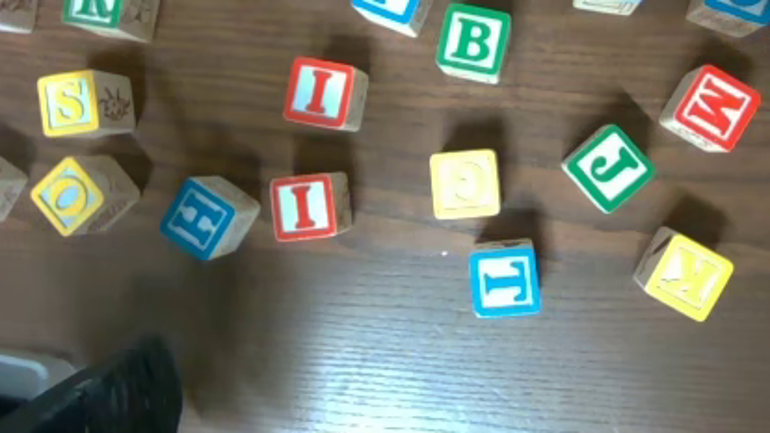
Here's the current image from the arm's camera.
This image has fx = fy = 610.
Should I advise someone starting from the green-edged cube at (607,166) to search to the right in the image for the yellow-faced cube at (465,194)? no
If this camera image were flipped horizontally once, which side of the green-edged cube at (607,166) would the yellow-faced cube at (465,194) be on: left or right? right
